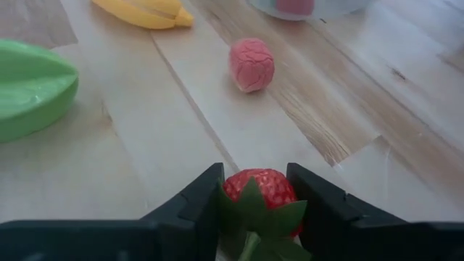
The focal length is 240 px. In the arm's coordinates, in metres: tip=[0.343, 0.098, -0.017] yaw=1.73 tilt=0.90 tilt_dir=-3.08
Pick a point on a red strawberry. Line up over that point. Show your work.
Red strawberry: at (258, 190)
Going straight down, the gripper lands at: (253, 177)
Error right in the picture ≈ -0.005 m (as if seen from straight overhead; perspective puts the point's pixel right of the landing spot)
Error up in the picture ≈ -0.015 m
Picture right, in the arm's axes = (cos(yaw), sin(yaw)) = (cos(1.73), sin(1.73)) = (-0.159, 0.987)
Picture up, in the arm's axes = (-sin(yaw), cos(yaw)) = (-0.987, -0.159)
Move = error right × picture right + error up × picture up = -0.005 × (-0.159, 0.987) + (-0.015) × (-0.987, -0.159) = (0.016, -0.003) m
New position = tip + move = (0.343, 0.098) + (0.016, -0.003) = (0.359, 0.095) m
Distance to move = √(0.016² + (-0.003)²) = 0.016 m
Lined up already (within 0.02 m)? 0.016 < 0.02, so yes
